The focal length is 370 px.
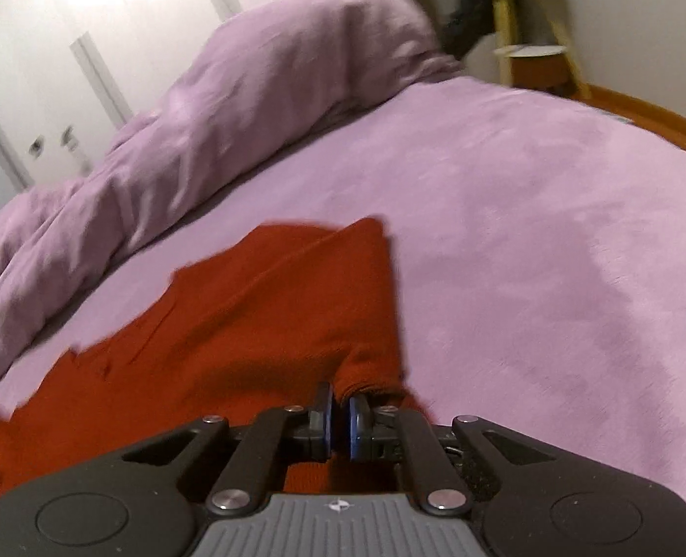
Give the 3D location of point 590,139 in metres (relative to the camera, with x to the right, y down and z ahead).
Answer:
(0.206, -0.121, 0.239)

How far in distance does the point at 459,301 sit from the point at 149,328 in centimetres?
25.1

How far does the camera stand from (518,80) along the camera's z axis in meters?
1.55

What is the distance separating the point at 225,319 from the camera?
22.9 centimetres

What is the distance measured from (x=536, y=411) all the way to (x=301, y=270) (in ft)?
0.52

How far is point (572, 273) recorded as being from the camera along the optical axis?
15.8 cm

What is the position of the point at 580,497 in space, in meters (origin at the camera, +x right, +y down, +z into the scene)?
(0.043, 0.038, 0.046)

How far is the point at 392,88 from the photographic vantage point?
0.50 meters

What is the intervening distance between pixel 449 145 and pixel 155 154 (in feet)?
1.27

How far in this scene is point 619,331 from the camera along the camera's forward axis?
0.398ft

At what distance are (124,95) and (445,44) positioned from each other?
6.017ft

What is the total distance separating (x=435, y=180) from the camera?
28.1 centimetres

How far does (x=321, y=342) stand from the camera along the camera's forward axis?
0.542 feet

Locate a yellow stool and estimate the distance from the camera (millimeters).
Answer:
[532,47], 1450 millimeters

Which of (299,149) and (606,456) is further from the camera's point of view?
(299,149)

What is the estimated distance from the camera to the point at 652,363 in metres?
0.10

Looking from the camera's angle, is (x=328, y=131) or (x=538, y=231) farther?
(x=328, y=131)

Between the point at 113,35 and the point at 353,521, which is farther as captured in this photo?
the point at 113,35
